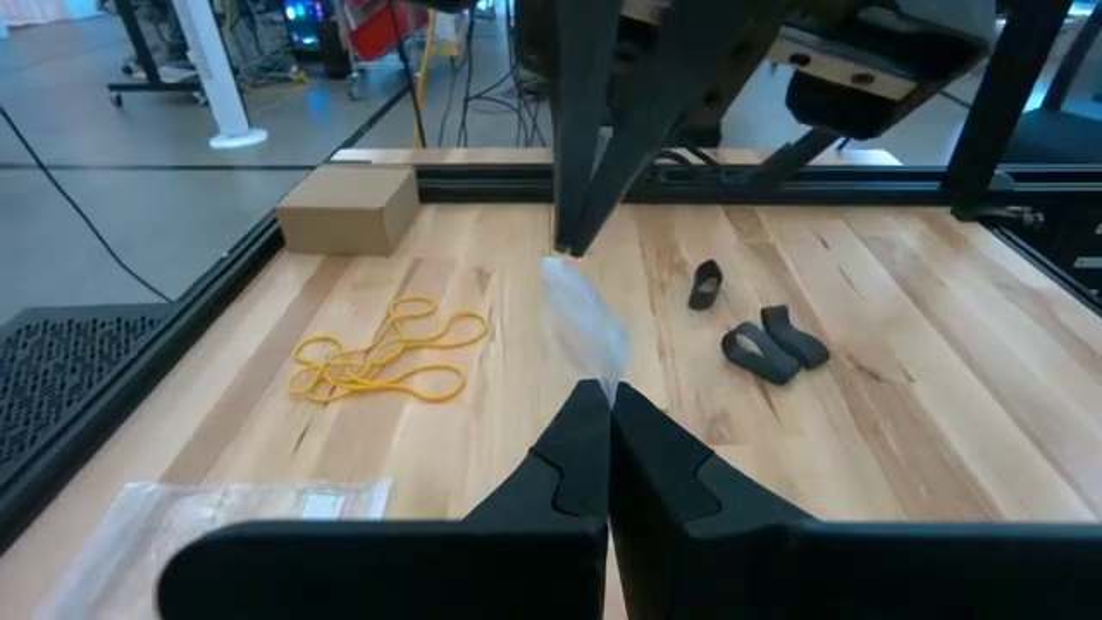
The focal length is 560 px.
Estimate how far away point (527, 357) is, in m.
0.42
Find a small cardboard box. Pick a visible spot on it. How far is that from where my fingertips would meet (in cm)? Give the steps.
Where the fingertips would meet: at (607, 412), depth: about 11.0 cm
Small cardboard box: at (350, 209), depth: about 51.5 cm
Forward = object depth - fingertip depth = 51.5 - 11.0 = 40.5 cm
Right of the fingertips: about -20.0 cm
Down from the fingertips: about -11.7 cm
Total distance = sqrt(forward^2 + right^2 + down^2) = sqrt(40.5^2 + (-20.0)^2 + (-11.7)^2) = 46.7 cm
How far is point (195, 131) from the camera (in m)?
3.31
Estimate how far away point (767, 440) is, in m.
0.35
